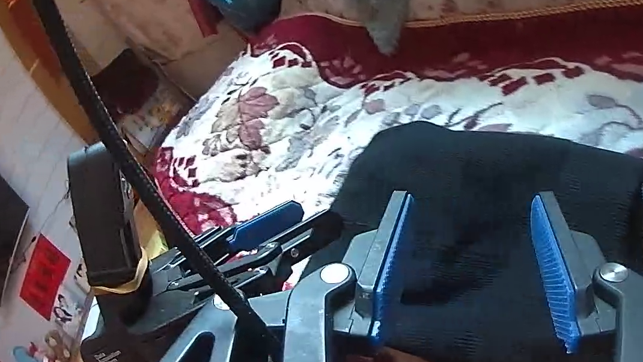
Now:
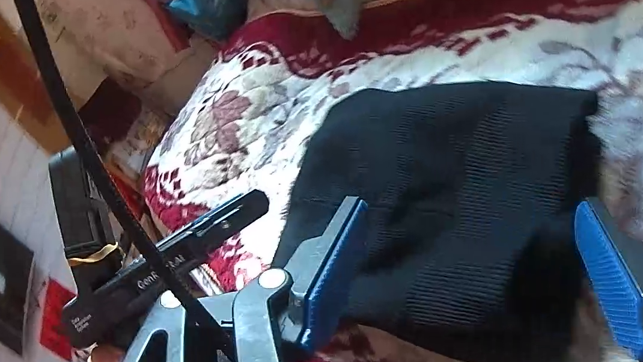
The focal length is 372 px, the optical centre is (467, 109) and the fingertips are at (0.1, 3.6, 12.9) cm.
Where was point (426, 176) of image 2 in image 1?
[477, 218]
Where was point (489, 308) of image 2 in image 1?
[529, 345]
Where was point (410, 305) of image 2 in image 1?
[448, 334]
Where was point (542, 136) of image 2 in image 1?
[602, 199]
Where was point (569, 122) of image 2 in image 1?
[626, 189]
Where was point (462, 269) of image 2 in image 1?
[504, 309]
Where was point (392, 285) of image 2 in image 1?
[430, 315]
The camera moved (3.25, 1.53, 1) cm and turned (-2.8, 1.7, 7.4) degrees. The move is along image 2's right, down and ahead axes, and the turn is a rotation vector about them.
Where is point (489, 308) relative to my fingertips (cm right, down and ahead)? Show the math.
Same point in image 1: (529, 345)
Lens distortion: too large to triangulate
Depth ≈ 12.4 cm
Right of the camera ≈ 0.8 cm
Down from the camera ≈ 7.4 cm
Offset = (right, down, depth) - fingertips = (0.8, 7.4, 12.4) - (0.1, 3.6, 12.9) = (0.7, 3.8, -0.5) cm
Is that point where the fingertips would close? no
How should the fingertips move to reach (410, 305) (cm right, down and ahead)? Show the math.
Same point in image 1: (448, 334)
Lens distortion: too large to triangulate
Depth ≈ 13.9 cm
Right of the camera ≈ -2.4 cm
Down from the camera ≈ 8.2 cm
Offset = (right, down, depth) - fingertips = (-2.4, 8.2, 13.9) - (0.1, 3.6, 12.9) = (-2.5, 4.6, 1.0) cm
Is that point where the fingertips would close? no
